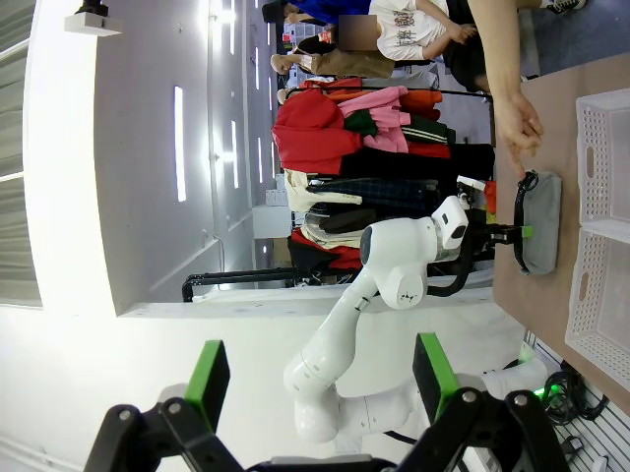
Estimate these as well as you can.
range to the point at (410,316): 190cm
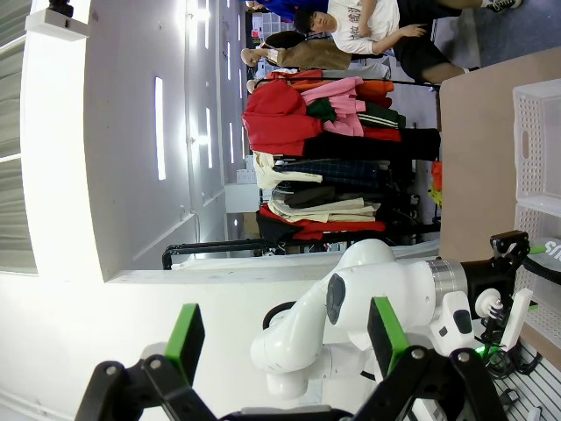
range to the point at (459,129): 77cm
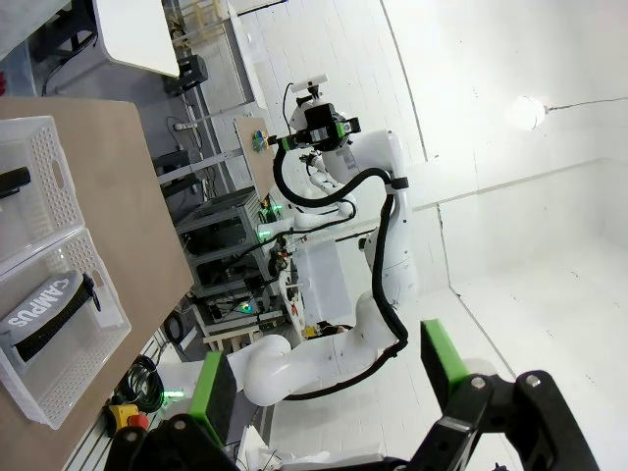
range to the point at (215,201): 291cm
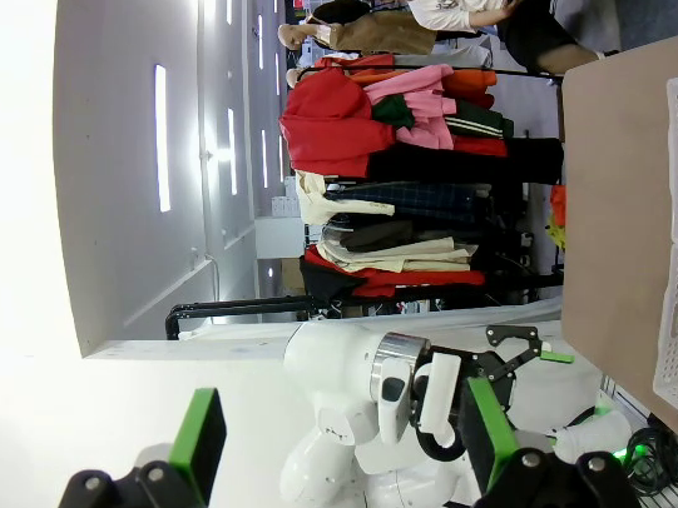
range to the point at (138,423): 189cm
